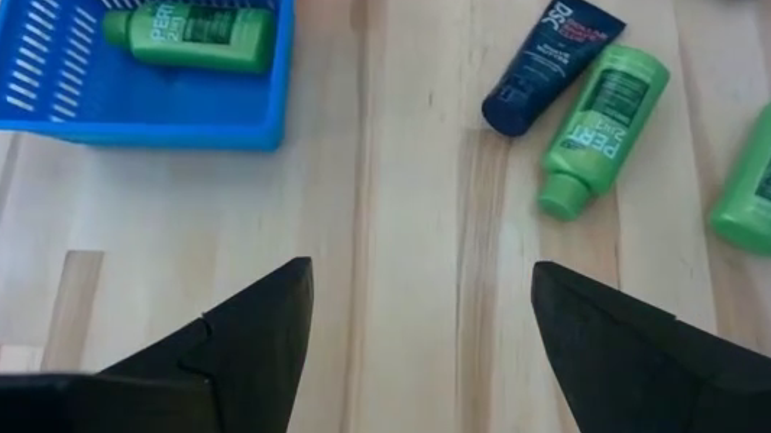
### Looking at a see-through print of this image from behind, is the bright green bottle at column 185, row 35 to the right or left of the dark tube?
right

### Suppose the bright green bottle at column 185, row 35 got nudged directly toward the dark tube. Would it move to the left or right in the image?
right

